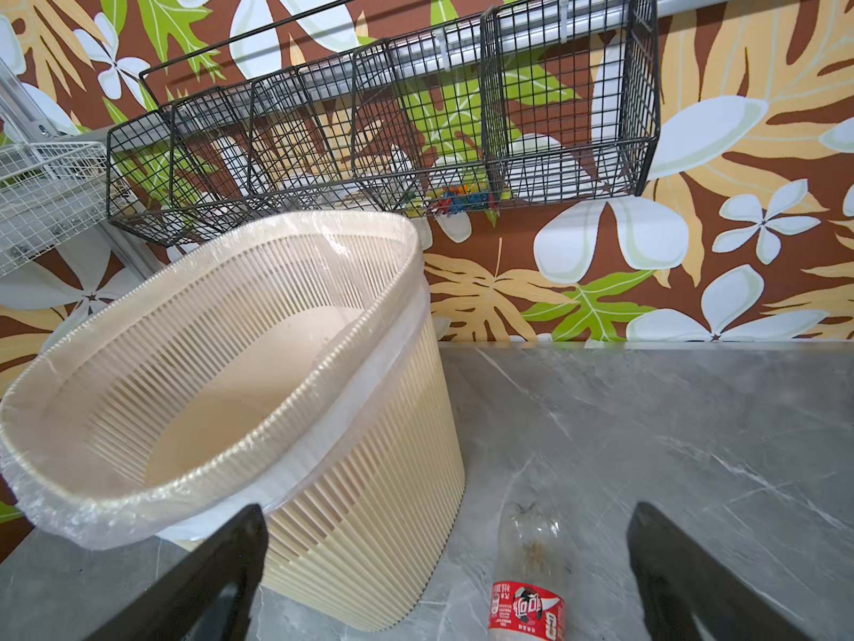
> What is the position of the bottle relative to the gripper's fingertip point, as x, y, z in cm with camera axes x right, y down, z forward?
(6.9, 15.8, 19.5)
